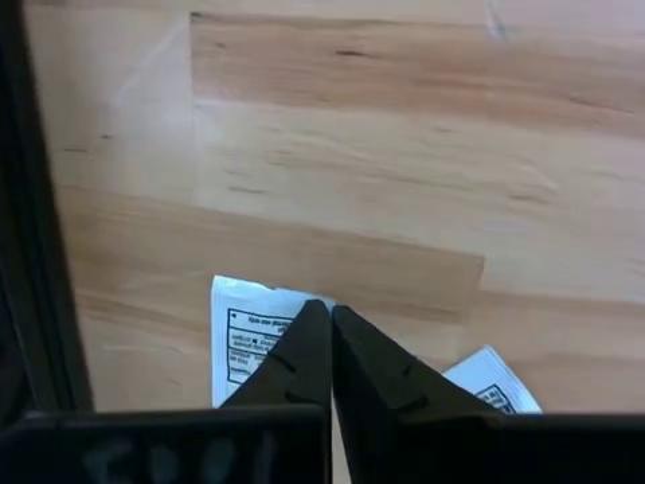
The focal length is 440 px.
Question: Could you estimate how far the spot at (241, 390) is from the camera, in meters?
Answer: 0.064 meters

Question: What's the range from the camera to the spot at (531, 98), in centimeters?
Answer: 8.9 centimeters

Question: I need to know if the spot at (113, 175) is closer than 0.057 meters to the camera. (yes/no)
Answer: no

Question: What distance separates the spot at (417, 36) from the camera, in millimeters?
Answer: 91 millimeters

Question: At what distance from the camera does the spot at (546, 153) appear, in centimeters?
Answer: 9.2 centimeters

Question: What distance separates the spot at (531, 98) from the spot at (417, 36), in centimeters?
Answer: 2.6 centimeters

